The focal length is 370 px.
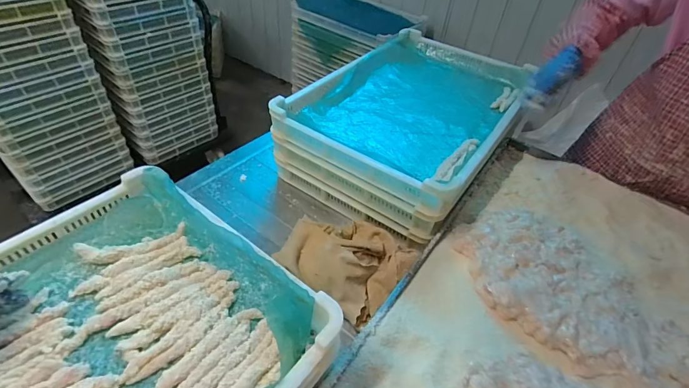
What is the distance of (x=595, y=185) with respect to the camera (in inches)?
30.50

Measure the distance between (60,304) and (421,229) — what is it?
53.1 cm

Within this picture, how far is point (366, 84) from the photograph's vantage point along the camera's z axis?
0.913m

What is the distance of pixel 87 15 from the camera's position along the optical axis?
1.391m

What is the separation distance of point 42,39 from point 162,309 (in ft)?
4.429

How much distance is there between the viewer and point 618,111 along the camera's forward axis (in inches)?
33.56

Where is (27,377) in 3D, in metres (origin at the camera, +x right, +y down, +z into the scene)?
(-0.320, 0.185, 0.374)

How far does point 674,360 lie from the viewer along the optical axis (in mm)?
499

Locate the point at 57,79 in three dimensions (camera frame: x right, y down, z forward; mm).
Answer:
(-1057, -422, 1364)

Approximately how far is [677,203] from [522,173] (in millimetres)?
310

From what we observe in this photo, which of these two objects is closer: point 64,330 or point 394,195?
point 64,330

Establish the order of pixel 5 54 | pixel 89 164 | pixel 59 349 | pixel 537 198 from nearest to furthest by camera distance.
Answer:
pixel 59 349
pixel 537 198
pixel 5 54
pixel 89 164

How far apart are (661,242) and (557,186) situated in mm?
192

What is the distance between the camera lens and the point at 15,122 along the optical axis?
134.7cm

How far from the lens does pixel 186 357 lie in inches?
15.61

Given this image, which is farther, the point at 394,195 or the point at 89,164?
the point at 89,164

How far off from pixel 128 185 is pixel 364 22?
5.737ft

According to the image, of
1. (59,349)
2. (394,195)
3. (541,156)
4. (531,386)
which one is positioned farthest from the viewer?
(541,156)

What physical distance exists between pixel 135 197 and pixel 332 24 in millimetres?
1604

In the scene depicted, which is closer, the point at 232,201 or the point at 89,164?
the point at 232,201

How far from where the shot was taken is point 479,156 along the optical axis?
26.32 inches

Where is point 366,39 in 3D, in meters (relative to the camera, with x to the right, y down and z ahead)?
(0.104, -0.745, 1.785)

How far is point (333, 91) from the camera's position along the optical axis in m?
0.851
